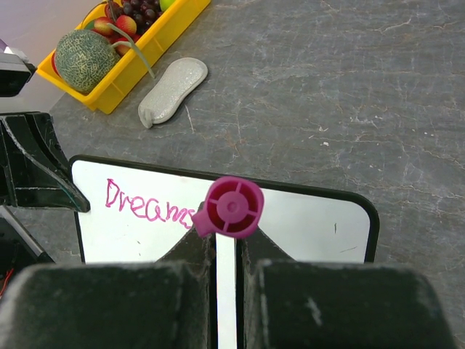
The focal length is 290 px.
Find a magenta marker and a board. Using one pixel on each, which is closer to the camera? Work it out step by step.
Magenta marker: pixel (232, 206), depth ~ 8.4 cm
Board: pixel (309, 218), depth ~ 20.2 cm
Depths: 8.4 < 20.2
Answer: magenta marker
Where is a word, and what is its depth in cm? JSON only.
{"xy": [146, 204], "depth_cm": 26.7}
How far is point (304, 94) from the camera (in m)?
0.430
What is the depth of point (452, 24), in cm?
39.9
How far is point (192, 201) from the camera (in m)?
0.244
